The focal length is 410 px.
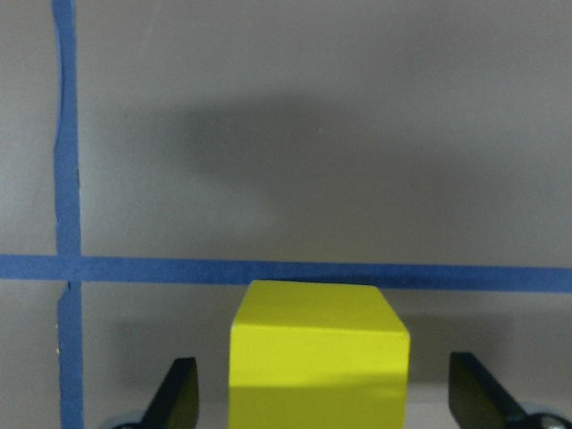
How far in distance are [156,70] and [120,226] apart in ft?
0.21

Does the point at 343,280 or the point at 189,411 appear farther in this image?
the point at 343,280

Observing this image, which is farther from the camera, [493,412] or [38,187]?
[38,187]

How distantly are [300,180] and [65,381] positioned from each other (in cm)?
12.9

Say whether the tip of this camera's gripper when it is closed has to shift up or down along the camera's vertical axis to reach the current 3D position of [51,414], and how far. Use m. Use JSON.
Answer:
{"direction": "down", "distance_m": 0.027}

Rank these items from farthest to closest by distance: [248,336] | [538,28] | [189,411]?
[538,28] → [189,411] → [248,336]

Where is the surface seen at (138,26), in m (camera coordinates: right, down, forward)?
(-0.058, -0.073, 0.159)

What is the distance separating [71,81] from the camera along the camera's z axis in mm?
162

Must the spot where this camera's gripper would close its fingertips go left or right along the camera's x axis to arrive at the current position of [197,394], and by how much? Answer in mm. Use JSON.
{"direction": "left", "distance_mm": 44}

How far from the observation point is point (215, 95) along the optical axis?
0.529 ft

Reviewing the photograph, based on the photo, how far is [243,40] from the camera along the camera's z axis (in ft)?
0.52

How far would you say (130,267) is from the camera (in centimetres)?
16.8

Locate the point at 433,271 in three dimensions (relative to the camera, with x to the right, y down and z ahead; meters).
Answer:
(0.058, 0.022, 0.166)

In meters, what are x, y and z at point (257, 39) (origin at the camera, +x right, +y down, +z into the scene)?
(-0.012, -0.068, 0.159)

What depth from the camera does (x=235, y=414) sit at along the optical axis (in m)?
0.11

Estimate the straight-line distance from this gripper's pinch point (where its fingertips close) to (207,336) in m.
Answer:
0.05

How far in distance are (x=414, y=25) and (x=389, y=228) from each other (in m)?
0.08

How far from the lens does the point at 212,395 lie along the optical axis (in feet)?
0.57

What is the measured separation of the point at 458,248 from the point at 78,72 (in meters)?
0.17

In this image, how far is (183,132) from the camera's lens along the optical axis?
0.16 meters

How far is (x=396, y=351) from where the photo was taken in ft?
0.37

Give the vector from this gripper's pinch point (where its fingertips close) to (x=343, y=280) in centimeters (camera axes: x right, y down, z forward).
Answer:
(1.0, -3.2, 0.7)

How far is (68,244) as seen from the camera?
0.551 feet

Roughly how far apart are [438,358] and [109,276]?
0.453 feet

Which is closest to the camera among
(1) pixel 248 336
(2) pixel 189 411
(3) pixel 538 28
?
(1) pixel 248 336

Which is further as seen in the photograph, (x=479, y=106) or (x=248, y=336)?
(x=479, y=106)

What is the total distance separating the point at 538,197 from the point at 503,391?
82 mm
